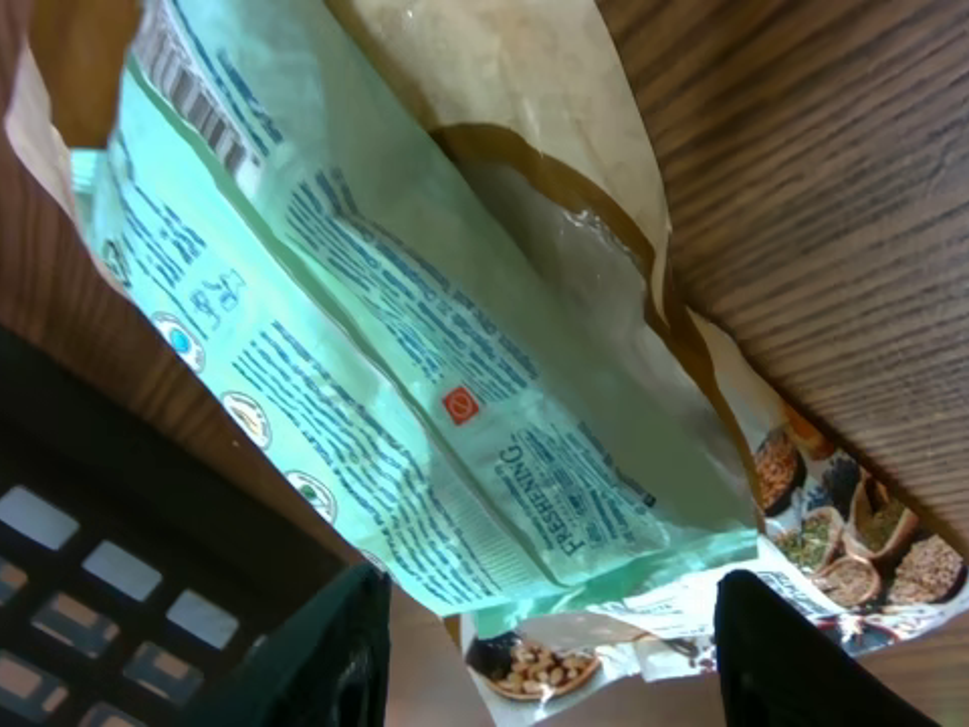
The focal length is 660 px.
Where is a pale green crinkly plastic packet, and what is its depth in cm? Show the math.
Pixel: (295, 235)
Edges: (136, 47), (612, 599)
Apparent size = √((612 - 136)² + (599 - 47)²) = 729 px
Real size ≈ 10.8 cm
Depth = focal length × real size / apparent size = 660 × 10.8 / 729 = 9.8 cm
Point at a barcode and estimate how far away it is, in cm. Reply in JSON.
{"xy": [164, 59], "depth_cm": 8.7}
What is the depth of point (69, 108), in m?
0.117
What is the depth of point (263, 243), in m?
0.094
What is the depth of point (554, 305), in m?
0.098
